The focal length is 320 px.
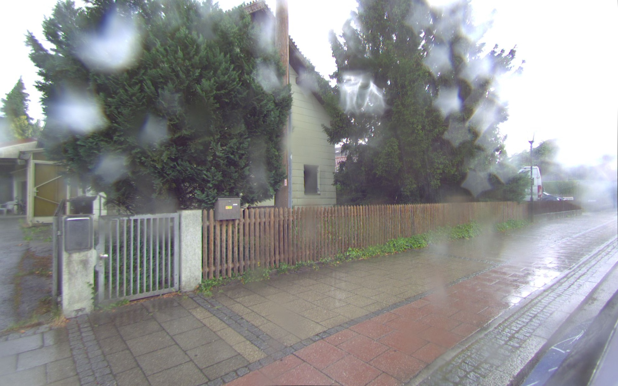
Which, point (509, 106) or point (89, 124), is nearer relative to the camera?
point (89, 124)

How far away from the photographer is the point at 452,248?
29.1 ft

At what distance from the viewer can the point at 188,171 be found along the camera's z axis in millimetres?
4589

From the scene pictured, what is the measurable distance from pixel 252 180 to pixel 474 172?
31.2 ft

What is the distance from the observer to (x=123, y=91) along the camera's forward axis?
3.97 meters

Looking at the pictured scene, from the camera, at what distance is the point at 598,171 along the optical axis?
36262 mm

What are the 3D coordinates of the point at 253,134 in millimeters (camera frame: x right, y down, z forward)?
(-837, -855, 5196)

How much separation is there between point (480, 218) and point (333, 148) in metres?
6.13

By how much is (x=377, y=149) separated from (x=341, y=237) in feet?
10.4

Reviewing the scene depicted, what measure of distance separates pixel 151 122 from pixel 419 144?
23.2 feet

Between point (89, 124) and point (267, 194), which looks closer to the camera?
point (89, 124)

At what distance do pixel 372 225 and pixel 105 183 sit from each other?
628 cm

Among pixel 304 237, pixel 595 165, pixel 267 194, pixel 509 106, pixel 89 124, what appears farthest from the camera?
pixel 595 165

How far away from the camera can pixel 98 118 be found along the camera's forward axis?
4.08 metres

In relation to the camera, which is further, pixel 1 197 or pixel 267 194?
pixel 1 197

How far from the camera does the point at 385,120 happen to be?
33.3 ft

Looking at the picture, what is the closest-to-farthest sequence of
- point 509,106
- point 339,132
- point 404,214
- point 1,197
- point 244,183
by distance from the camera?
point 244,183 → point 404,214 → point 509,106 → point 339,132 → point 1,197

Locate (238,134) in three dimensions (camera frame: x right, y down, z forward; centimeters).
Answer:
(-101, -80, 488)

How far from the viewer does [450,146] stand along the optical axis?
9.82 meters

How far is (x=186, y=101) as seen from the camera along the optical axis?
4359mm

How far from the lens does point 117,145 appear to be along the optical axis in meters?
4.11

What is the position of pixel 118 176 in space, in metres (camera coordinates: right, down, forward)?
(-2.63, -0.18, 4.51)

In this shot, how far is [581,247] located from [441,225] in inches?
127
